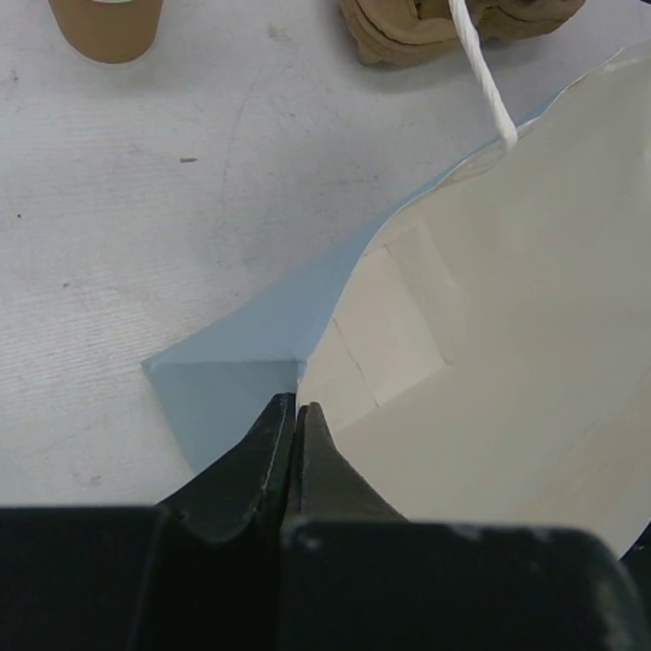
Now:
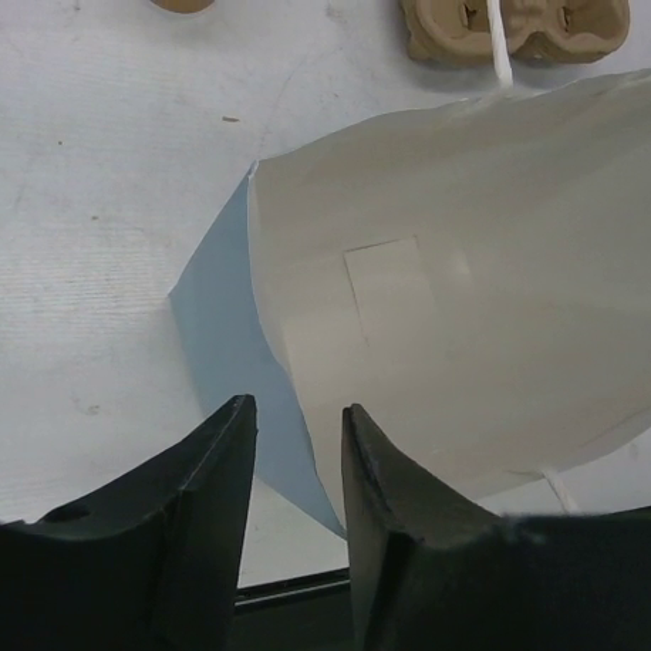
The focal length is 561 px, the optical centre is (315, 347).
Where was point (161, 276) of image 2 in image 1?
[143, 332]
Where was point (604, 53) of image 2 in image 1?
[563, 20]
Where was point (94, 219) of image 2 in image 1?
[66, 286]
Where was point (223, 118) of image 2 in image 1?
[181, 160]
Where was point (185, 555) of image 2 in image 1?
on the gripper
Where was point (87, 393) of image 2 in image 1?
[86, 464]
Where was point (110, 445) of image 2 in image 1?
hidden
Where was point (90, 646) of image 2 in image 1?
on the gripper
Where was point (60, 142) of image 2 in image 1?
[19, 215]
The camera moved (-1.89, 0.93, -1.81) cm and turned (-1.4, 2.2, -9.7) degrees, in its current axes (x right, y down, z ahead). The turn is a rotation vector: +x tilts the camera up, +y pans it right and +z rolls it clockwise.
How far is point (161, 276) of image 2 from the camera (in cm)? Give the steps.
Same point in image 1: (143, 332)
Lens distortion: small
With the camera's turn undone = (143, 332) rotated by (1.4, -2.2, 9.7) degrees = (125, 287)
Parallax in x = 125 − 161 = -36 px
Pixels from centre = 125 − 315 = -190 px
Depth = (focal length × move right − pixels from centre × move ahead) ÷ parallax = (561 × (-1.89) − (-190) × (-1.81)) ÷ (-36) = (-1060.29 − 343.9) ÷ (-36) = -1404.19 ÷ (-36) = 39.0 cm
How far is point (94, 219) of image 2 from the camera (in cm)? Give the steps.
Same point in image 1: (66, 286)
Lens distortion: small
With the camera's turn undone = (66, 286) rotated by (1.4, -2.2, 9.7) degrees = (54, 227)
Parallax in x = 54 − 94 = -40 px
Pixels from centre = 54 − 315 = -261 px
Depth = (focal length × move right − pixels from centre × move ahead) ÷ parallax = (561 × (-1.89) − (-261) × (-1.81)) ÷ (-40) = (-1060.29 − 472.41) ÷ (-40) = -1532.7 ÷ (-40) = 38.3 cm
